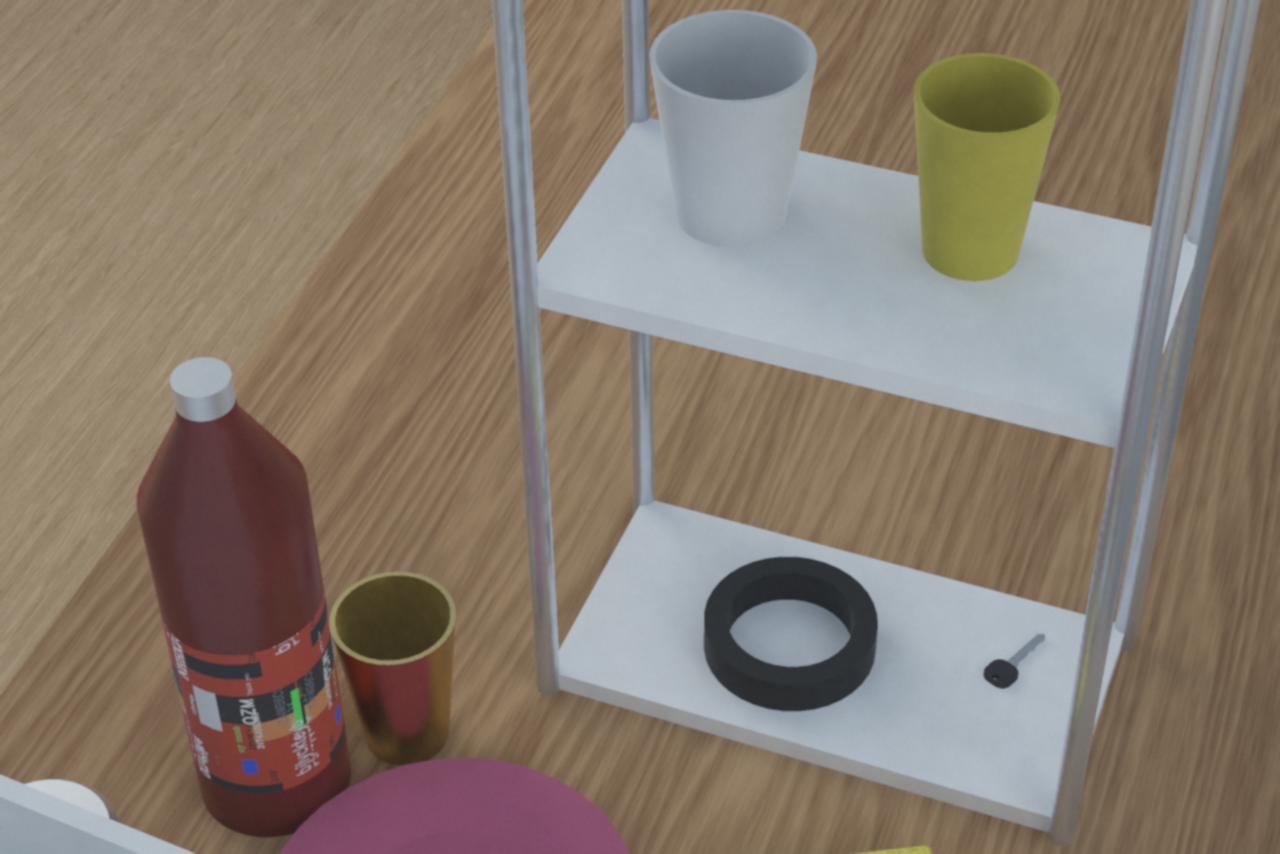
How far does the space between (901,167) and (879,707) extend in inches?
21.88

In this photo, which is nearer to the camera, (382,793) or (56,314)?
(382,793)

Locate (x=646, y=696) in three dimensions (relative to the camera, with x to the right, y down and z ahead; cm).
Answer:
(0.4, 16.0, 138.3)

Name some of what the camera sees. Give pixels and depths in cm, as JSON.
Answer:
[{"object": "cup", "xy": [403, 688], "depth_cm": 130.7}]

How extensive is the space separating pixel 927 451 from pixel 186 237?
5.497ft

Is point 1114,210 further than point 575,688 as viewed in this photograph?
Yes

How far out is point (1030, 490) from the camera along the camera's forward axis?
5.011 ft

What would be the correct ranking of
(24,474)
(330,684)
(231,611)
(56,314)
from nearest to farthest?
1. (231,611)
2. (330,684)
3. (24,474)
4. (56,314)

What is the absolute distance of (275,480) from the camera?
3.872 ft

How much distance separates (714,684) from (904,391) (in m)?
0.31

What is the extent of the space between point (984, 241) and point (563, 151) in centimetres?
69.1

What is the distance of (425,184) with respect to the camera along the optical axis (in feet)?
5.85

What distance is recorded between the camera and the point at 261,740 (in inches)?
50.02

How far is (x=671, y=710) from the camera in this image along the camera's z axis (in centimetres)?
138.0

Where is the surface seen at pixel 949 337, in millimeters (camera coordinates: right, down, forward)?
(154, -45, 1160)

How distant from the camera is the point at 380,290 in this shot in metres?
1.69

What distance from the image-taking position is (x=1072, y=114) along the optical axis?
1838 millimetres

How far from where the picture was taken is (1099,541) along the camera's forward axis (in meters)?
1.16
